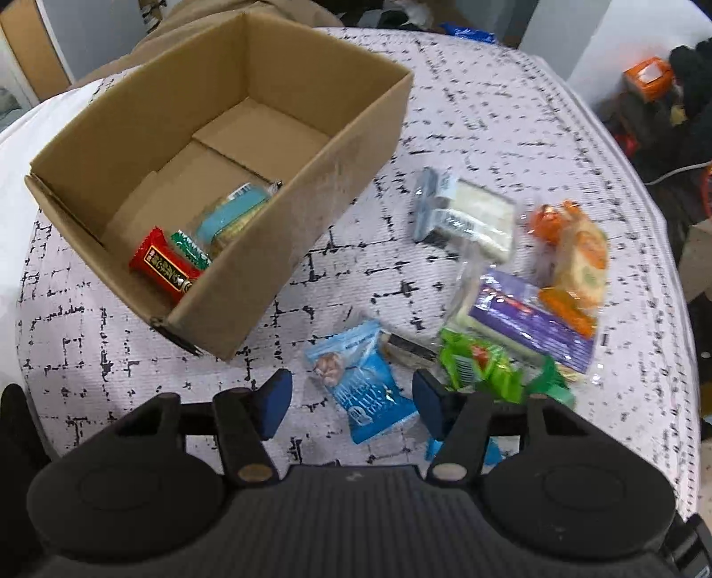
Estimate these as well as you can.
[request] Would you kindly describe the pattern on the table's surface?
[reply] It is white with a dark, broken, crackle-like pattern of lines.
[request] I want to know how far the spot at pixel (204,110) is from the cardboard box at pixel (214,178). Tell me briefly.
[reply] ~0.066 m
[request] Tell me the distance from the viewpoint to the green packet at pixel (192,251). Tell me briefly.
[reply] 0.186 m from the camera.
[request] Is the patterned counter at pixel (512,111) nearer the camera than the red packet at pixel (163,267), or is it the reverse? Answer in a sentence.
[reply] It looks like the red packet is nearer.
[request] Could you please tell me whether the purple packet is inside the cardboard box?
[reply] No, the purple packet is lying on the table outside the box.
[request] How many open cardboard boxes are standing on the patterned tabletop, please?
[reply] Just one.
